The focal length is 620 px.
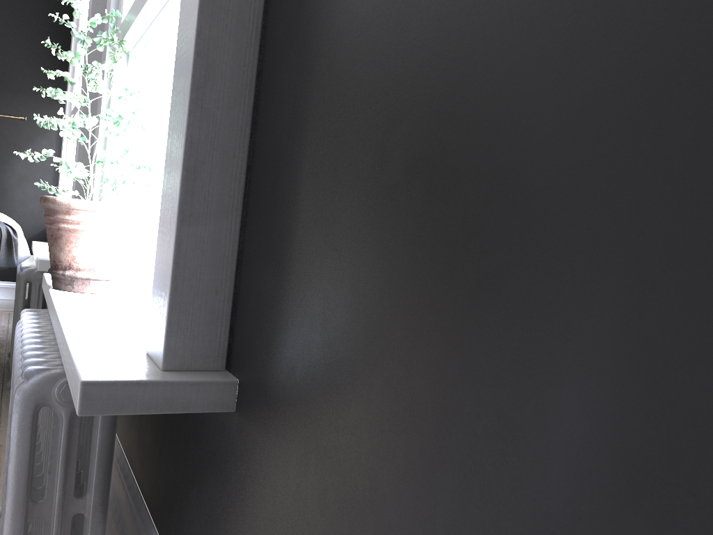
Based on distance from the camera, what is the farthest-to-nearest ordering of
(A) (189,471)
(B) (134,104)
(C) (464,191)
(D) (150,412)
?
(B) (134,104) → (A) (189,471) → (D) (150,412) → (C) (464,191)

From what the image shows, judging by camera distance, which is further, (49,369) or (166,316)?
(49,369)

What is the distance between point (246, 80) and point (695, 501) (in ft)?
3.67

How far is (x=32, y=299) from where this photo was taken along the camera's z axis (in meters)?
4.07

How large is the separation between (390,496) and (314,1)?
0.81 meters

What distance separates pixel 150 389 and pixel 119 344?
1.12 ft

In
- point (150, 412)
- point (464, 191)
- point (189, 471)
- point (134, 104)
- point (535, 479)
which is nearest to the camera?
point (535, 479)

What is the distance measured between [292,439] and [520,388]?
0.53 m

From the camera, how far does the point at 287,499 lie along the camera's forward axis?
3.29ft

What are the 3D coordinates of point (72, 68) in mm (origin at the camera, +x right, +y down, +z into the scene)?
(-2326, -1726, 5048)

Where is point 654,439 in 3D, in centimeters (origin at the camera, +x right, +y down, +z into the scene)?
(22, 12, 45)

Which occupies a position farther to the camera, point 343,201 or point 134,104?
point 134,104

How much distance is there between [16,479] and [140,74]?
6.11 ft

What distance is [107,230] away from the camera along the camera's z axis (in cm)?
227

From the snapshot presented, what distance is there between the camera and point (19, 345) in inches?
77.9

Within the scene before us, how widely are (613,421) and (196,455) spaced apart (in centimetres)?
121

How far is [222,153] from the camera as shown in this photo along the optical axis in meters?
1.27

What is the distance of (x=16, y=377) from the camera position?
5.49 ft

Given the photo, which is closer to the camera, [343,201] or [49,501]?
[343,201]

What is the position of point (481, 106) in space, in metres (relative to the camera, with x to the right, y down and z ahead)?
(0.13, -0.18, 0.65)

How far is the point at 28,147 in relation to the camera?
6.90m

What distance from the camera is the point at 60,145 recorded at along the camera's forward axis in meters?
7.05

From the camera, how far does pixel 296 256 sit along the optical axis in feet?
3.44
